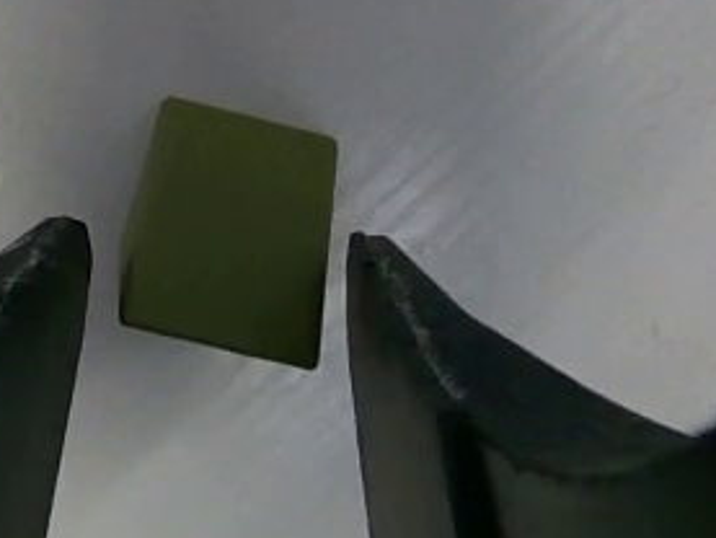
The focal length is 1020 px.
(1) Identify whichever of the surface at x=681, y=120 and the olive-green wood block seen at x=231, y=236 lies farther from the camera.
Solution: the surface at x=681, y=120
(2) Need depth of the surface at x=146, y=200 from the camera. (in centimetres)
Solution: ~14.8cm
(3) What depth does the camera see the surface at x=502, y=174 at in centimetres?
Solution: ~17.2cm
